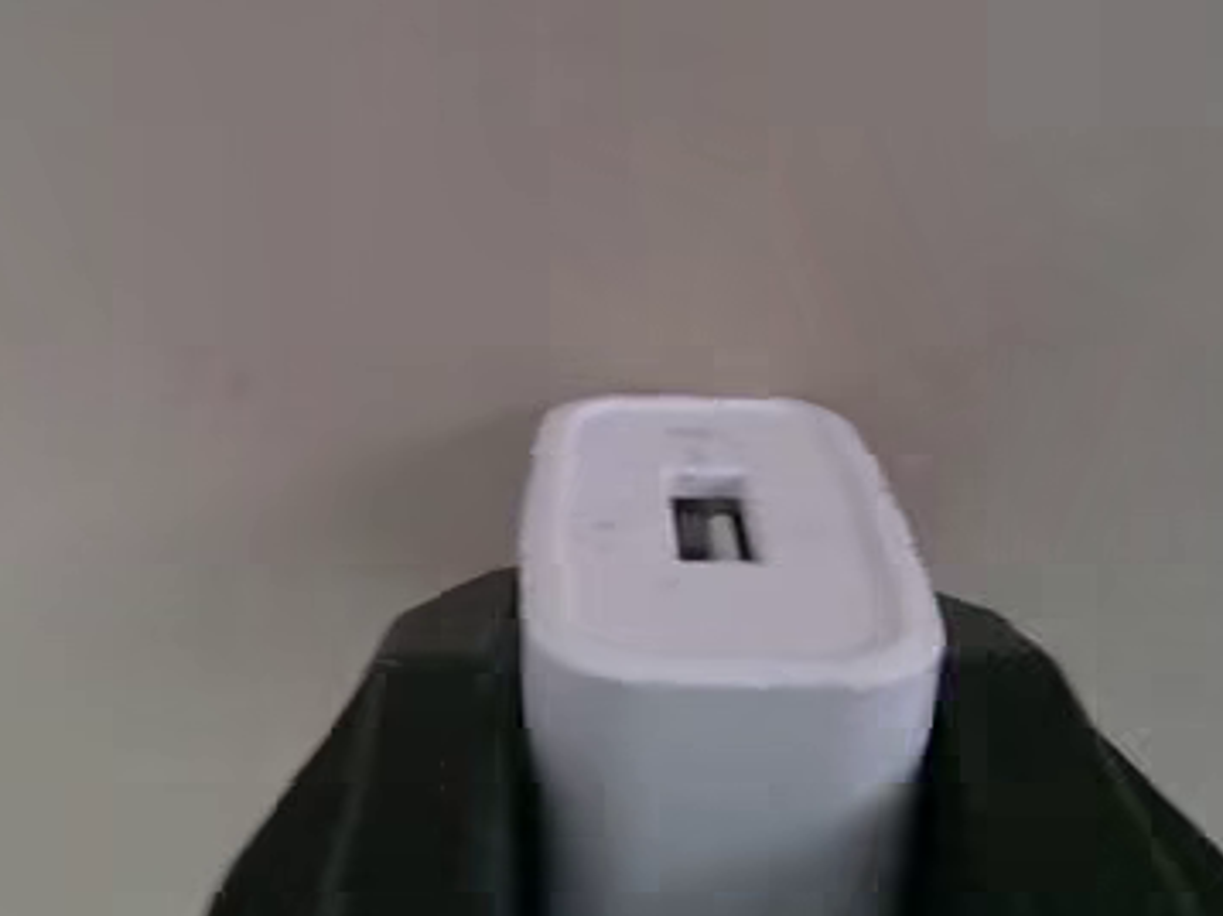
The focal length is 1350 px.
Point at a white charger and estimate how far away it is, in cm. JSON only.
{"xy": [712, 712], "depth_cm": 7.2}
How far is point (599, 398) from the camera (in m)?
0.103
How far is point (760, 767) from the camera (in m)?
0.073
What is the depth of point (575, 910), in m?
0.079
